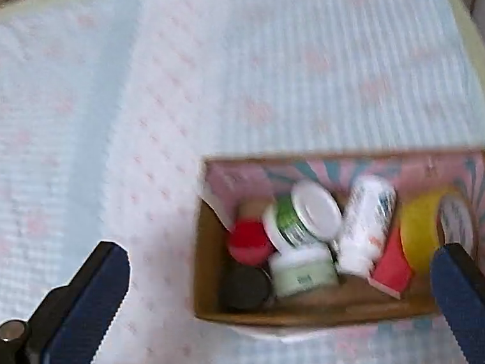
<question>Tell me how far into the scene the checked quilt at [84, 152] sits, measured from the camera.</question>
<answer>0.555 m</answer>
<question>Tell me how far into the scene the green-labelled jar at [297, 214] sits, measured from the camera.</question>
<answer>0.399 m</answer>
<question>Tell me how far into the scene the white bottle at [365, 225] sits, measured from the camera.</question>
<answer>0.399 m</answer>
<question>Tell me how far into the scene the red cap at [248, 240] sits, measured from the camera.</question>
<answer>0.424 m</answer>
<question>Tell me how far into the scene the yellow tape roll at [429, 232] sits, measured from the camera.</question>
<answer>0.363 m</answer>
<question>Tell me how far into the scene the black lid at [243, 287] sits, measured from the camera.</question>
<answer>0.395 m</answer>
